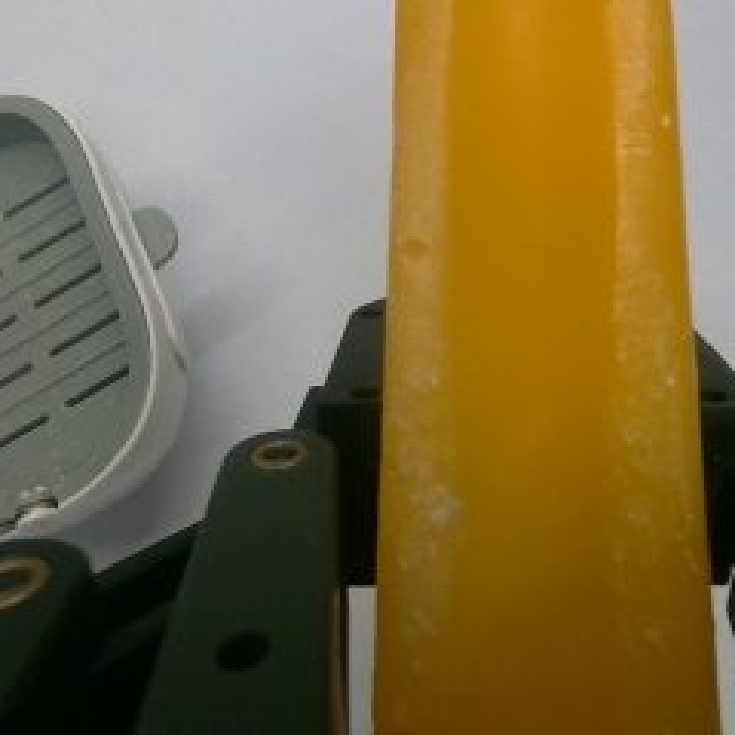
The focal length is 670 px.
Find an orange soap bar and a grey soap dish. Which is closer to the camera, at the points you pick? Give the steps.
Orange soap bar: pixel (540, 369), depth: about 7.2 cm
Grey soap dish: pixel (7, 316), depth: about 19.0 cm
Comparison: 7.2 < 19.0
Answer: orange soap bar
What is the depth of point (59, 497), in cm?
16.3
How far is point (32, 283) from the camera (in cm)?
19.1
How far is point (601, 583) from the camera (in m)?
0.068
